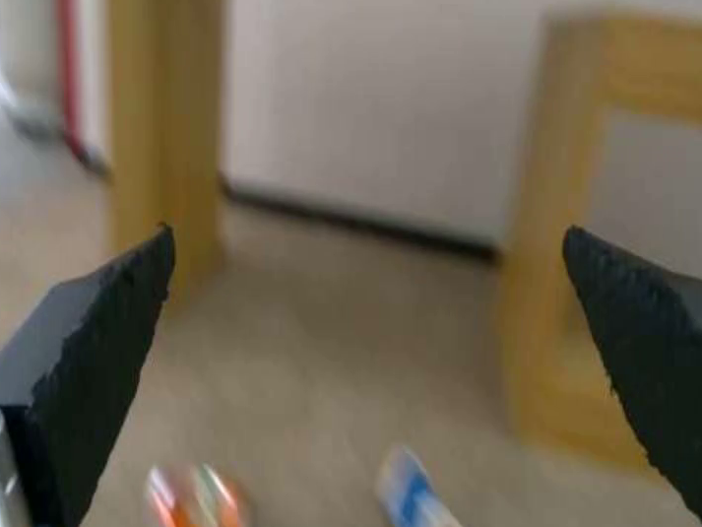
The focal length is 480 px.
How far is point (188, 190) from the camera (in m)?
0.952
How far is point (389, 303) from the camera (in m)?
1.017
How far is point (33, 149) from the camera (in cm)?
153.2
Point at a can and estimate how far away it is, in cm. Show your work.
Position in the image: (199, 509)
Edge pixels: (148, 514), (249, 509)
Size in pixels = √((249 - 148)² + (514 - 509)²) = 101 px
Physical size ≈ 10.7 cm
Depth = focal length × physical size / size in pixels = 480 × 10.7 / 101 = 50.9 cm
